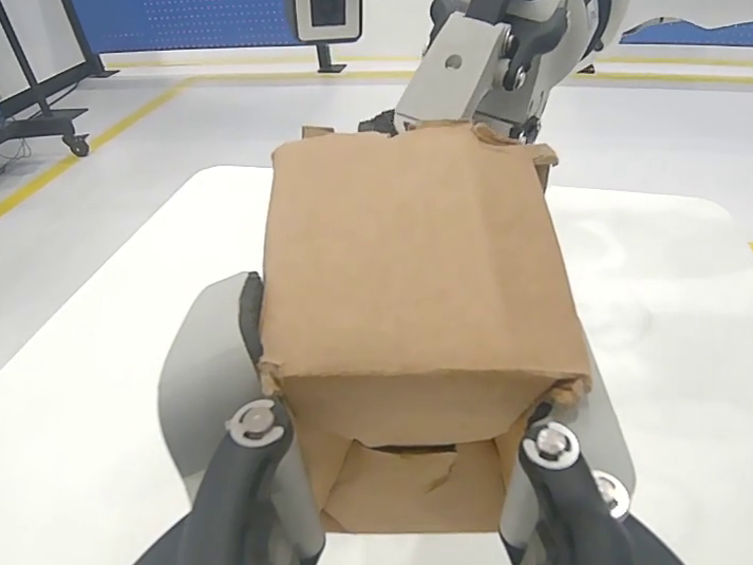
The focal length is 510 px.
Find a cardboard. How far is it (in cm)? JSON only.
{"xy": [420, 319], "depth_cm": 10.4}
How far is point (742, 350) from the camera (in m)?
0.372
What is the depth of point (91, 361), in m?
0.369
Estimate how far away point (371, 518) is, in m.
0.133
